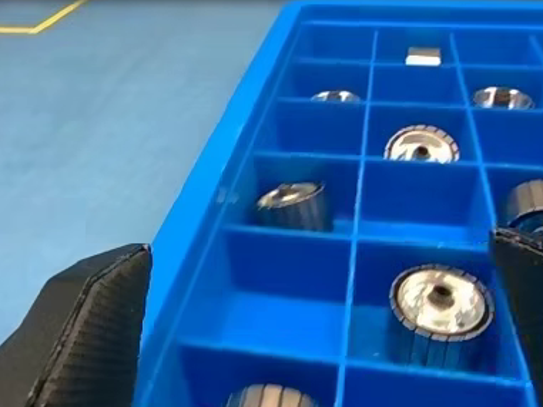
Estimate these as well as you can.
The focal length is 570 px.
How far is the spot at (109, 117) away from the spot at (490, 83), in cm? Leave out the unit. 25.5
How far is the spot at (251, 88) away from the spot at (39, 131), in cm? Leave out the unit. 18.7
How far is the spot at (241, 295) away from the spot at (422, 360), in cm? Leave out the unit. 7.9
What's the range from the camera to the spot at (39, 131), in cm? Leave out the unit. 38.6
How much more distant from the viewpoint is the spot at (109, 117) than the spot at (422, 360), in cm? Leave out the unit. 21.5
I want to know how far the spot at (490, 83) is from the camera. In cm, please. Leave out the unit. 31.1
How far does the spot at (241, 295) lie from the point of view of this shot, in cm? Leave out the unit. 23.3
